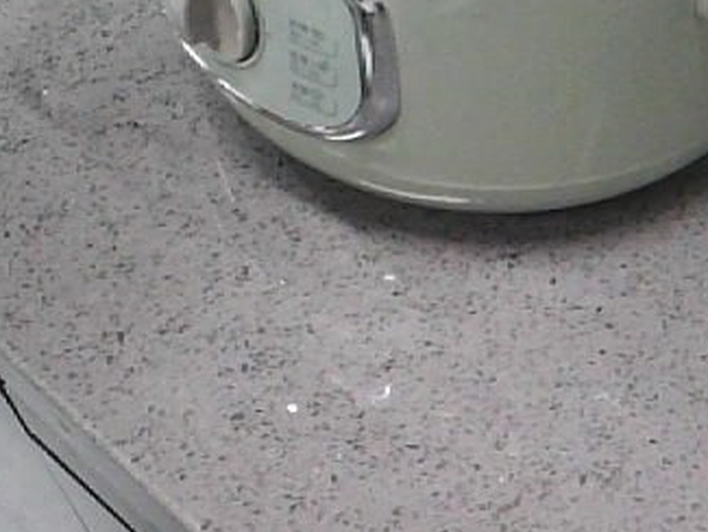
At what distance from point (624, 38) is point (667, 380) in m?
0.115

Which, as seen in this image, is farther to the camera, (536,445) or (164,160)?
(164,160)

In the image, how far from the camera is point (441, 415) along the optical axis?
35.1 centimetres

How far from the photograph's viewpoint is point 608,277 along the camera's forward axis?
38.4cm

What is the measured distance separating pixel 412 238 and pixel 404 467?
3.75 inches

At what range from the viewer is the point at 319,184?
0.417 metres

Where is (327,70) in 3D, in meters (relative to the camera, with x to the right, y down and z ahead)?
(-0.008, -0.059, 0.336)

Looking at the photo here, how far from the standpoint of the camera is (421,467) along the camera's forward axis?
1.114ft

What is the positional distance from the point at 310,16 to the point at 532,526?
0.551 feet

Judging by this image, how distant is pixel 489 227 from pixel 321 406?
0.320 feet

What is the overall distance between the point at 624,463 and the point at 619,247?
9.1 centimetres

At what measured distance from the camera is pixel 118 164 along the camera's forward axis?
1.402 feet

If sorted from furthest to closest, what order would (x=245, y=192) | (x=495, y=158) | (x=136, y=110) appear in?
(x=136, y=110)
(x=245, y=192)
(x=495, y=158)

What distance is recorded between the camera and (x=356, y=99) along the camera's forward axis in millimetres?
338

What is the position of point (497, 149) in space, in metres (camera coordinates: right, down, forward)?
(0.047, -0.038, 0.351)

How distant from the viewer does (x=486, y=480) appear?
13.19 inches

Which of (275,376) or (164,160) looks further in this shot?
(164,160)

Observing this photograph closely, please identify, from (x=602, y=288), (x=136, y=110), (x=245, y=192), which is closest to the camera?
(x=602, y=288)

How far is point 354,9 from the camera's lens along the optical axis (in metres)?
0.316

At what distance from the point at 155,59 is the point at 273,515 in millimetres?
217

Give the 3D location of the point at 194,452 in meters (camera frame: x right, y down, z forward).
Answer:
(-0.051, 0.060, 0.347)

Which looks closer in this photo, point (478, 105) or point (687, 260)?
point (478, 105)

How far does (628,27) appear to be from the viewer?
0.318m
